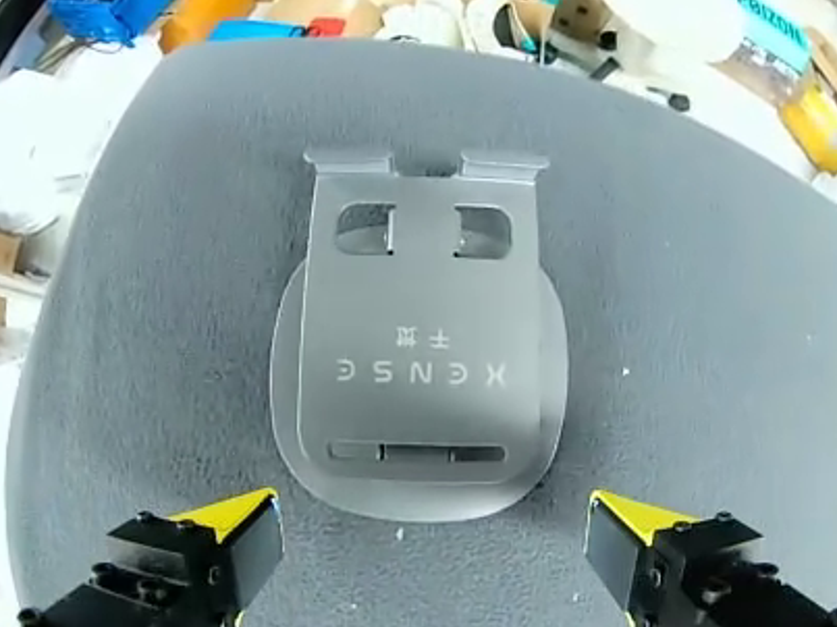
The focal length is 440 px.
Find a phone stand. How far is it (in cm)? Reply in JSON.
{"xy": [420, 364], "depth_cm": 10.3}
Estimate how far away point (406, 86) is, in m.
0.13
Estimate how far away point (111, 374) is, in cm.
11.6
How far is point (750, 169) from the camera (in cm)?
13.3
